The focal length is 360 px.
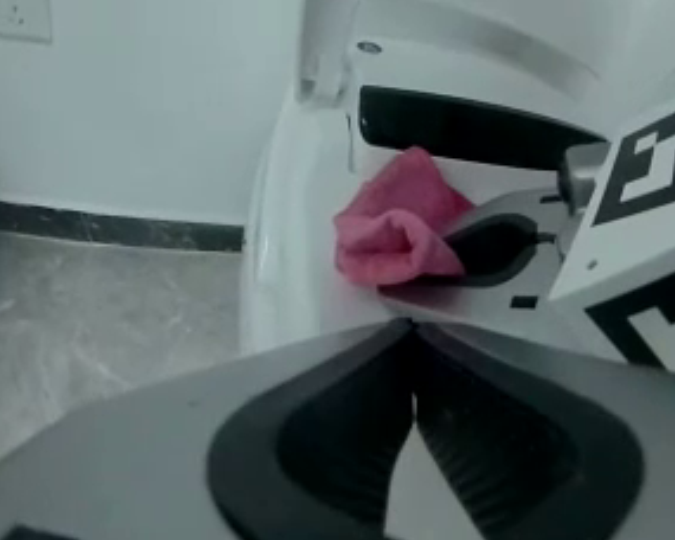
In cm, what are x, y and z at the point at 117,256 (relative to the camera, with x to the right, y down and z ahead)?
(-41.9, -0.4, 66.4)

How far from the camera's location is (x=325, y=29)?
223 millimetres

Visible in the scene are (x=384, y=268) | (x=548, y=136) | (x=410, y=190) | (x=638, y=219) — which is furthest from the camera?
(x=548, y=136)

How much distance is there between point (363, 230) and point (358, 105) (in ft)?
0.31

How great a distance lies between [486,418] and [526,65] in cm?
40.1

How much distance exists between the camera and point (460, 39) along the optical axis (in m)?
0.28

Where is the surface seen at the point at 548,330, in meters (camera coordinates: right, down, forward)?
(0.077, 0.027, 0.125)

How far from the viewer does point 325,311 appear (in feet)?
0.66

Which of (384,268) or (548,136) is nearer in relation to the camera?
(384,268)

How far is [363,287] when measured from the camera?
0.21 metres

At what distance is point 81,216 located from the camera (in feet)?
1.96

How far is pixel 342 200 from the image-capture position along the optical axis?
0.23m

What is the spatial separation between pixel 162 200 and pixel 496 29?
1.865 feet

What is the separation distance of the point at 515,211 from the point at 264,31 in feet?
1.20

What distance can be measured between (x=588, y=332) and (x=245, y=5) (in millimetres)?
436

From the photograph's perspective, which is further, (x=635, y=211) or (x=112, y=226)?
(x=112, y=226)

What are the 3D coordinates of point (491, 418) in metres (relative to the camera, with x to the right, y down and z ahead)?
(0.034, 0.036, 0.081)

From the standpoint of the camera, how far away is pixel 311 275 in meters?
0.21

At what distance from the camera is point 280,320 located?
8.68 inches

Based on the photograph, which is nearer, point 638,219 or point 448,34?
point 638,219

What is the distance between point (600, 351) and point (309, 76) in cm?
23.7

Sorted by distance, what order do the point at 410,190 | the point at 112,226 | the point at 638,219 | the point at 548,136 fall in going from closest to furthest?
the point at 638,219 → the point at 410,190 → the point at 548,136 → the point at 112,226

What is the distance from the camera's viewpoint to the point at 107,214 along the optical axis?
0.60 metres
